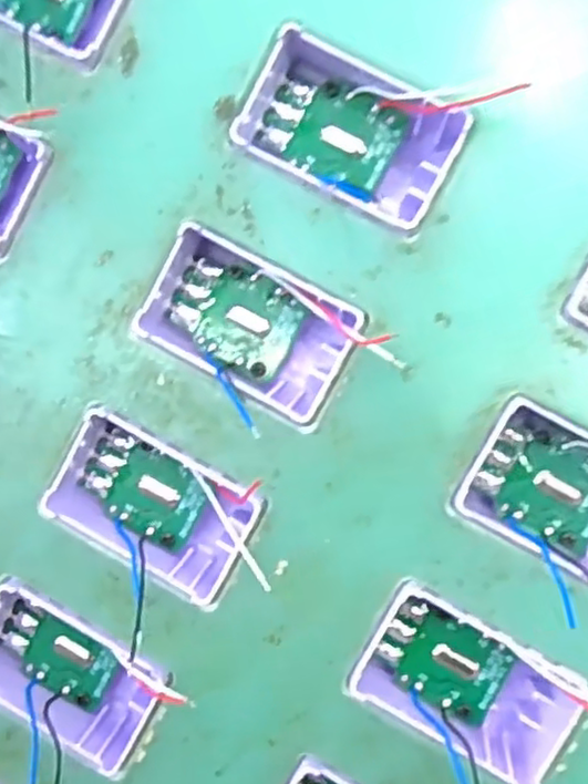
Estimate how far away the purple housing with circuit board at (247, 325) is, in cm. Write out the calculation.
Endpoints: (157, 276), (342, 372)
Real span: about 3.2 cm
Span in pixels = sqrt((342 - 157)^2 + (372 - 276)^2) = 208 px
Focal length: about 750 px
Depth = focal length * real span / span in pixels = 750 * 3.2 / 208 = 11.5 cm
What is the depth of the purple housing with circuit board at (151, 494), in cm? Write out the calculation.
Endpoints: (64, 457), (241, 559)
Real span: about 3.3 cm
Span in pixels = sqrt((241 - 64)^2 + (559 - 457)^2) = 204 px
Depth = focal length * real span / span in pixels = 750 * 3.3 / 204 = 12.1 cm
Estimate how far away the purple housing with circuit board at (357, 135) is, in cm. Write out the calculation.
Endpoints: (255, 78), (447, 176)
Real span: about 3.3 cm
Span in pixels = sqrt((447 - 255)^2 + (176 - 78)^2) = 216 px
Depth = focal length * real span / span in pixels = 750 * 3.3 / 216 = 11.5 cm
